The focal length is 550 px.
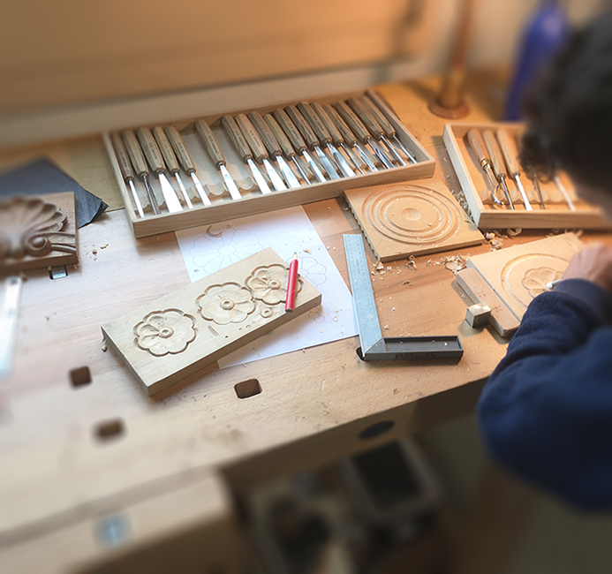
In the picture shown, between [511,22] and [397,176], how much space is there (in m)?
0.30

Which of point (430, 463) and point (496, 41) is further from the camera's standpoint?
point (430, 463)

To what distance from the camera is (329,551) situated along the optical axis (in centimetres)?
101

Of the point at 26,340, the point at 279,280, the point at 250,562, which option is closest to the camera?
the point at 26,340

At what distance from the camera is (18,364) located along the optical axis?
1.39ft

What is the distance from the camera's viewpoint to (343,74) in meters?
0.62

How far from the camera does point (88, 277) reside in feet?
2.33

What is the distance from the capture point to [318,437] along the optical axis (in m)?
0.60

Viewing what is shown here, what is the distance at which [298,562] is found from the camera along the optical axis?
100 centimetres

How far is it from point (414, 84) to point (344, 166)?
9.3 inches

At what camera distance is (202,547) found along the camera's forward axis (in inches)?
17.1

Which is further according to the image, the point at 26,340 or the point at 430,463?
the point at 430,463

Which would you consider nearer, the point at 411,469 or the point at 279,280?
the point at 279,280

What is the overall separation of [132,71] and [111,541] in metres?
0.39

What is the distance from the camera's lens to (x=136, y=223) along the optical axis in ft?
2.46

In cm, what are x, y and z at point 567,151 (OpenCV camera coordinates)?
(22, -11, 45)

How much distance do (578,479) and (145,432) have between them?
37 cm

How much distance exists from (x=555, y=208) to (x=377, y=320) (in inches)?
13.8

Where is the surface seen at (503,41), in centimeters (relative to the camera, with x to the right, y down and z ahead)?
(22, -28, 63)

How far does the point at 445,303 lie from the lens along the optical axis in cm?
73

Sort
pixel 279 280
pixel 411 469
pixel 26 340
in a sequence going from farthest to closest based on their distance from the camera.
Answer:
pixel 411 469 > pixel 279 280 > pixel 26 340

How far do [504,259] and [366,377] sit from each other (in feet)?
0.92

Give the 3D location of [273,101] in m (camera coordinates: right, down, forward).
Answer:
(-0.04, -0.23, 0.69)
